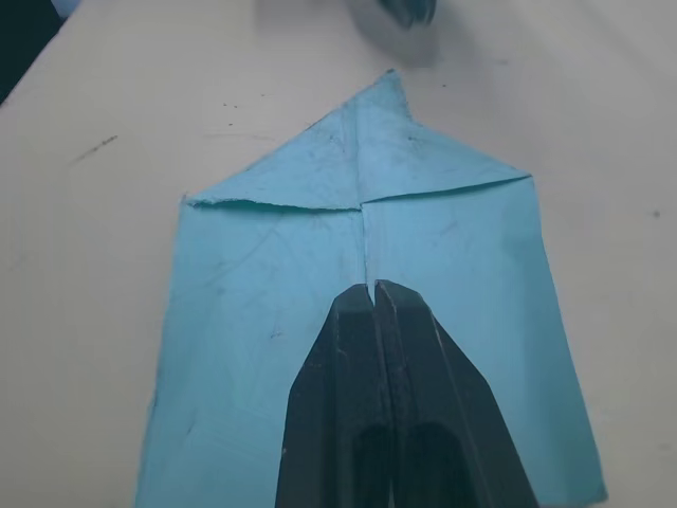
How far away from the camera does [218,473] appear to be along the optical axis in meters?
0.083

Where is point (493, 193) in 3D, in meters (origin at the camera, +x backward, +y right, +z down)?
(-0.125, 0.047, -0.018)

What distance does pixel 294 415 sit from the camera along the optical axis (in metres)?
0.061

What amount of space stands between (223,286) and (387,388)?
2.23 inches

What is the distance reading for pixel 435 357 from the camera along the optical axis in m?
0.067

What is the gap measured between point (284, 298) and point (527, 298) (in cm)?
6.2

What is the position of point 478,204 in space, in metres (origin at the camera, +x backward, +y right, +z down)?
(-0.123, 0.042, -0.014)

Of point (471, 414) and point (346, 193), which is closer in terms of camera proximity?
point (471, 414)

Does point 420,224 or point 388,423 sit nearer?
point 388,423

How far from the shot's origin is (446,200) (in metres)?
0.124

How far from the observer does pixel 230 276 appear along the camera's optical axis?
0.108 metres

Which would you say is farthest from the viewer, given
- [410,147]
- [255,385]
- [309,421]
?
[410,147]

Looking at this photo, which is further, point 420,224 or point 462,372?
point 420,224

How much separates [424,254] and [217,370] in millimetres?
62

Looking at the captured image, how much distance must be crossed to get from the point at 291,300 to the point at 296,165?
0.155 feet

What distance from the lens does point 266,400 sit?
0.093 metres

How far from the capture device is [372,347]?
0.228 ft

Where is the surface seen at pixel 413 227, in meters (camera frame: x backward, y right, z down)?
(-0.119, 0.021, -0.007)

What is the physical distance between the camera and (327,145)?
14.0 cm

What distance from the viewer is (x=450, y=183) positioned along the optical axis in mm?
127

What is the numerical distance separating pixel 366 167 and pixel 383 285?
5.8 cm

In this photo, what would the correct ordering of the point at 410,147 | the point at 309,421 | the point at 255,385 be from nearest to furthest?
the point at 309,421 < the point at 255,385 < the point at 410,147

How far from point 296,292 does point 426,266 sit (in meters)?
0.036
